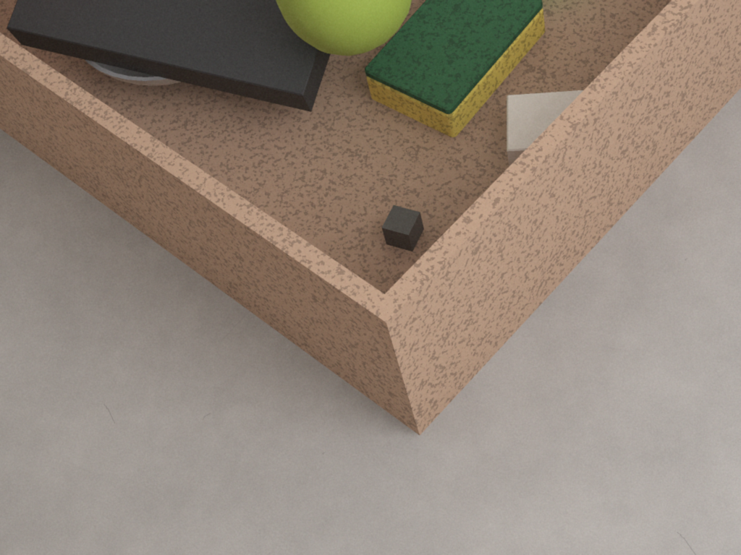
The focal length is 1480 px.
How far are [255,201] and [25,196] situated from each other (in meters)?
0.16

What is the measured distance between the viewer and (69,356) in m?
0.89

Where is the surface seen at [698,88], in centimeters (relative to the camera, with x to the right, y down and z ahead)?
(19.2, -11.1, 86.5)

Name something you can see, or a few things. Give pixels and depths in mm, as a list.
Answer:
- block [402, 227]: 873 mm

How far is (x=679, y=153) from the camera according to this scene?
2.935 ft

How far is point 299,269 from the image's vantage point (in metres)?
0.76

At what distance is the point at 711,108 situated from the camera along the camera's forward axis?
0.90 m

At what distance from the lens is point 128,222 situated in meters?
0.94

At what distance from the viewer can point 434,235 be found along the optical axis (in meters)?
0.89

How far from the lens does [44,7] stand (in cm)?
94.7

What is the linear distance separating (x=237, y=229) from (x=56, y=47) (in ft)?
0.82

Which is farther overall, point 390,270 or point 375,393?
point 390,270

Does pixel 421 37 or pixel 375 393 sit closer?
pixel 375 393

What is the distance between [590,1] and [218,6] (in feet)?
0.80

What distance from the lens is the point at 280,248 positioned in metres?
0.76

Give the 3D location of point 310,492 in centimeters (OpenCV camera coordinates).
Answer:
(-3.3, 11.8, 81.0)
